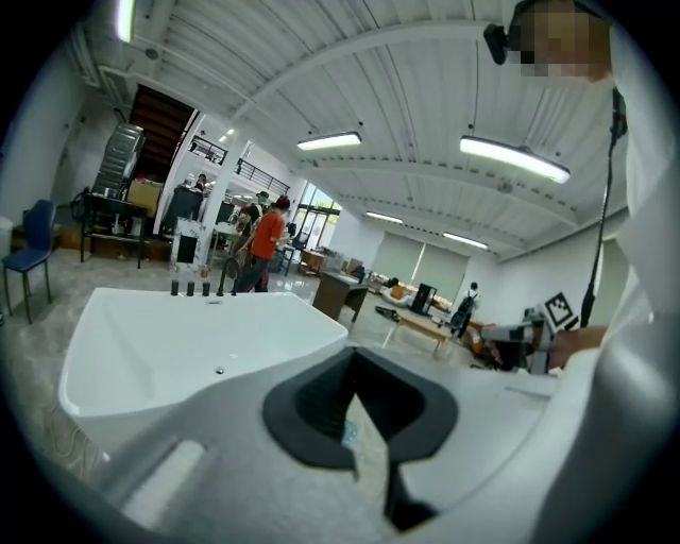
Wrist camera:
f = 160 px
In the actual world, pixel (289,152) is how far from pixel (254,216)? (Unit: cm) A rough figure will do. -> They're about 198 centimeters apart.
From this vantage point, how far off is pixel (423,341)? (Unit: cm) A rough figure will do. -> 297 centimeters.
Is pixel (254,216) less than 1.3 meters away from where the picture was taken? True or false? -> false
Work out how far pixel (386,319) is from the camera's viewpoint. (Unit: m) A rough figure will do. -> Its depth is about 3.66 meters.
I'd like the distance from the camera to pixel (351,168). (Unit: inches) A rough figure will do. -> I'd say 112 inches.
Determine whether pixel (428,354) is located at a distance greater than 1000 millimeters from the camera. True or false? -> true
